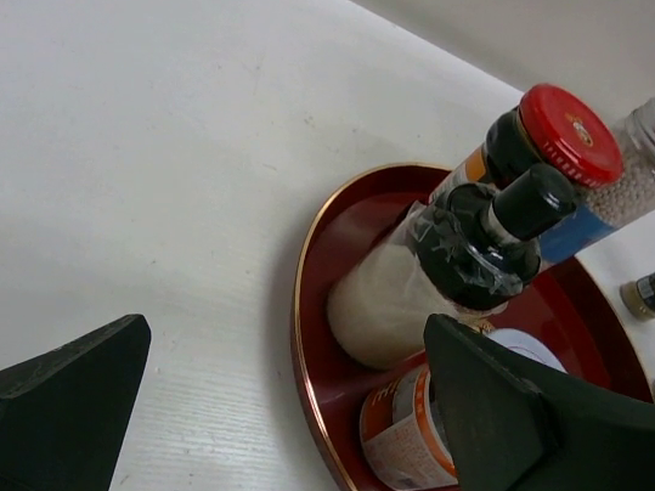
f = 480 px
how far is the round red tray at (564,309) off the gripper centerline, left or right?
0.229 meters to the right or so.
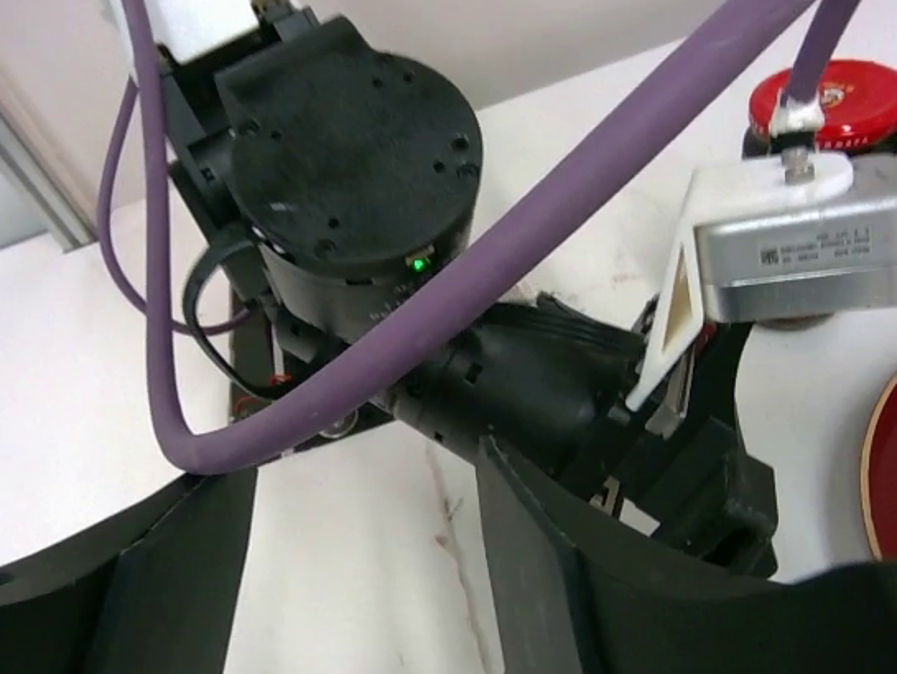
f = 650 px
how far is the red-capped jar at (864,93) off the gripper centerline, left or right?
0.227 meters to the right or so.
